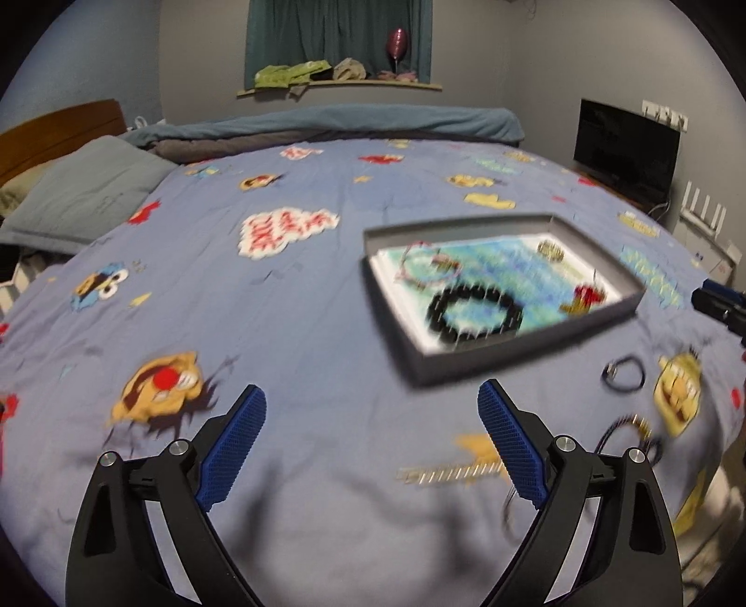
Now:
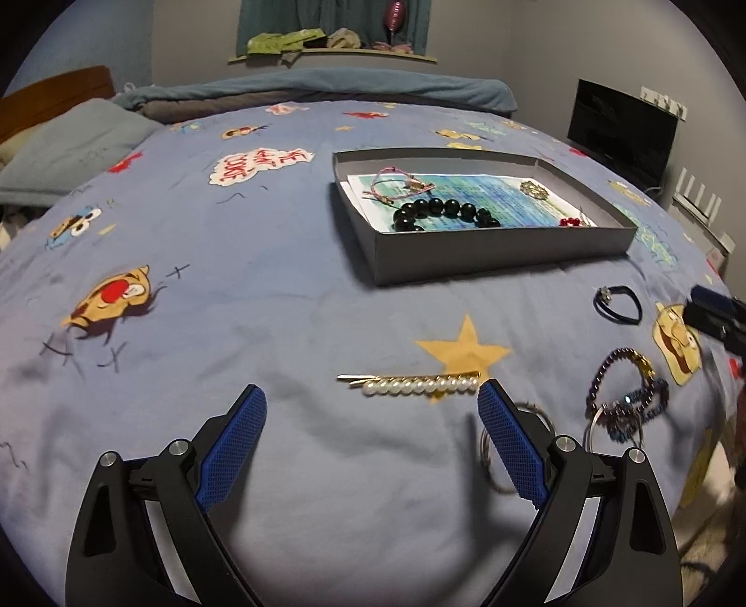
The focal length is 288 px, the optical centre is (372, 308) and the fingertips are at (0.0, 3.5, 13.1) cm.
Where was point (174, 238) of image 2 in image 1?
[216, 322]
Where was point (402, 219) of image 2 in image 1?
[435, 317]
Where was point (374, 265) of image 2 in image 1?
[417, 372]
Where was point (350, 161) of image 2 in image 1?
[380, 237]
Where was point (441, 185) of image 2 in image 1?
[465, 257]
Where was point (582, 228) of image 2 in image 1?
[594, 310]
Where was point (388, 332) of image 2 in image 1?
[431, 432]
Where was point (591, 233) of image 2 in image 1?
[603, 311]
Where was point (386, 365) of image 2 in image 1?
[431, 459]
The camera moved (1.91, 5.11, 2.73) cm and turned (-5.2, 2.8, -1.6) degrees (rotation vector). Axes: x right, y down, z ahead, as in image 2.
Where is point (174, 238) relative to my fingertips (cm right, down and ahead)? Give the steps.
Match in image 1: (216, 322)
Lens distortion: too large to triangulate
Depth ≈ 21.0 cm
Right of the camera ≈ -18.0 cm
Down from the camera ≈ -6.3 cm
Offset = (right, down, depth) − fingertips = (-18.0, -6.3, 21.0) − (0.0, 3.5, 13.1) = (-18.0, -9.8, 7.9) cm
Would closing now pinch that exact spot? no
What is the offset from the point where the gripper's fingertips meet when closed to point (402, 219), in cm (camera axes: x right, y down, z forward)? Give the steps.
Match in image 1: (435, 317)
Lens distortion: small
Corrected for the turn = (435, 317) rotated by (5.2, -2.8, 1.6) degrees = (421, 292)
Disparity in y = 292 − 219 = 73 px
Pixels from centre = 292 − 308 = -16 px
Depth = (focal length × move down − pixels from centre × move ahead) / disparity = (288 × 5.11 − (-16) × 2.73) / 73 = (1471.68 − (-43.68)) / 73 = 1515.36 / 73 = 20.8 cm
Right of the camera ≈ 2.2 cm
Down from the camera ≈ -6.6 cm
Offset = (right, down, depth) − fingertips = (2.2, -6.6, 20.8) − (0.0, 3.5, 13.1) = (2.2, -10.1, 7.7) cm
Would closing now pinch that exact spot? no
